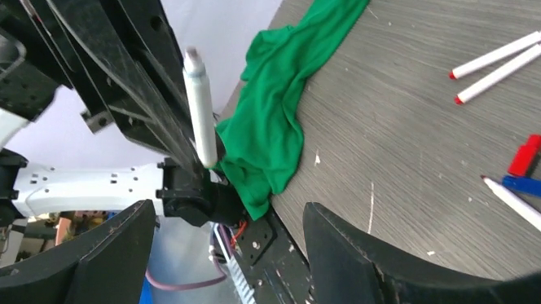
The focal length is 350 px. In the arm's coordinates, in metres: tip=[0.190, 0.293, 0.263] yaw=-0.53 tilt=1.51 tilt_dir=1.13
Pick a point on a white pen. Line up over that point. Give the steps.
White pen: at (512, 48)
Going straight down, the gripper lands at: (489, 292)
Error right in the picture ≈ 0.093 m
Error up in the picture ≈ 0.180 m
Picture right, in the arm's axes = (cos(yaw), sin(yaw)) = (cos(-0.53), sin(-0.53)) = (0.863, -0.506)
Picture up, in the arm's axes = (-sin(yaw), cos(yaw)) = (0.506, 0.863)
Move = error right * picture right + error up * picture up = 0.093 * (0.863, -0.506) + 0.180 * (0.506, 0.863) = (0.171, 0.108) m
Target = tip + move = (0.190, 0.293) + (0.171, 0.108) = (0.361, 0.401) m
Distance to move = sqrt(0.171^2 + 0.108^2) = 0.202 m
Already lined up (within 0.02 m)? 0.202 >= 0.02, so no
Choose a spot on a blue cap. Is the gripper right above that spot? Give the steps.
Blue cap: at (531, 187)
Going straight down, the gripper lands at: (489, 292)
Error right in the picture ≈ 0.058 m
Error up in the picture ≈ 0.061 m
Picture right, in the arm's axes = (cos(yaw), sin(yaw)) = (cos(-0.53), sin(-0.53)) = (0.863, -0.506)
Picture up, in the arm's axes = (-sin(yaw), cos(yaw)) = (0.506, 0.863)
Move = error right * picture right + error up * picture up = 0.058 * (0.863, -0.506) + 0.061 * (0.506, 0.863) = (0.081, 0.023) m
Target = tip + move = (0.190, 0.293) + (0.081, 0.023) = (0.271, 0.316) m
Distance to move = sqrt(0.081^2 + 0.023^2) = 0.084 m
Lined up (within 0.02 m)? 0.084 >= 0.02, so no
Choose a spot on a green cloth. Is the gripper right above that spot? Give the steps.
Green cloth: at (260, 134)
Going straight down, the gripper lands at: (489, 292)
Error right in the picture ≈ -0.197 m
Error up in the picture ≈ 0.260 m
Picture right, in the arm's axes = (cos(yaw), sin(yaw)) = (cos(-0.53), sin(-0.53)) = (0.863, -0.506)
Picture up, in the arm's axes = (-sin(yaw), cos(yaw)) = (0.506, 0.863)
Move = error right * picture right + error up * picture up = -0.197 * (0.863, -0.506) + 0.260 * (0.506, 0.863) = (-0.038, 0.324) m
Target = tip + move = (0.190, 0.293) + (-0.038, 0.324) = (0.152, 0.617) m
Distance to move = sqrt((-0.038)^2 + 0.324^2) = 0.326 m
Lined up (within 0.02 m)? 0.326 >= 0.02, so no
